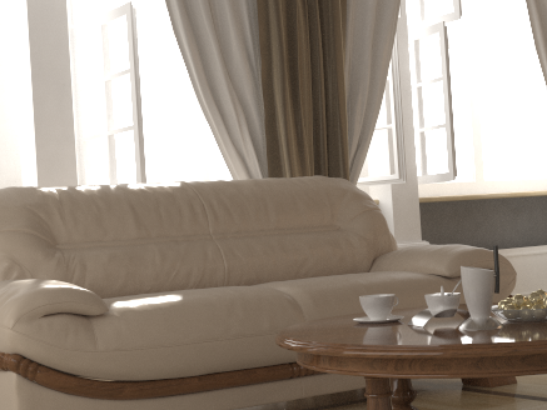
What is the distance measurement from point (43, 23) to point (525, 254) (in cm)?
359

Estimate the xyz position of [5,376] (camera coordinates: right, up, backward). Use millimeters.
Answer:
(-818, -526, -3384)

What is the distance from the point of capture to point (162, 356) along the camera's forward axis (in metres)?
3.53

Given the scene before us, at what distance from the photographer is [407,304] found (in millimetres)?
4102

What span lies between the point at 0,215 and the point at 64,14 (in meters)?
1.63

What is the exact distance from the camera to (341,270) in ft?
15.1

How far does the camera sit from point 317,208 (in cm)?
469

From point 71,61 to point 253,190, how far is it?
171 cm

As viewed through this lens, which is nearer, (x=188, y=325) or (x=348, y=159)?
(x=188, y=325)

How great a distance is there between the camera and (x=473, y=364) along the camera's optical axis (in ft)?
8.47

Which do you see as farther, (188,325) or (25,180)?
(25,180)

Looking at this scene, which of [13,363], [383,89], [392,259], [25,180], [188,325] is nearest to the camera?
[13,363]

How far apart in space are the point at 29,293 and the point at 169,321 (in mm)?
467

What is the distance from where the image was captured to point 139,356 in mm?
3491

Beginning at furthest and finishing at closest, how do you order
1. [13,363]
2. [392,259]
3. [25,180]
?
[25,180] > [392,259] > [13,363]

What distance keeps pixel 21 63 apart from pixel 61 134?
0.39 m

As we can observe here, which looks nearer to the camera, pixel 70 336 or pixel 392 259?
pixel 70 336

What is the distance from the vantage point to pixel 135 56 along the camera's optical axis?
5.27m

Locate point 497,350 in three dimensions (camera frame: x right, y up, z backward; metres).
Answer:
(0.51, -0.33, -2.52)

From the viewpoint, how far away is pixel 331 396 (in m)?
4.38

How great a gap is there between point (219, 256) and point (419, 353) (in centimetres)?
182

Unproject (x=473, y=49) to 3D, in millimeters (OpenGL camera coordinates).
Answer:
(1332, 1037, -7396)

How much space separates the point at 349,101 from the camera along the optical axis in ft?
19.1
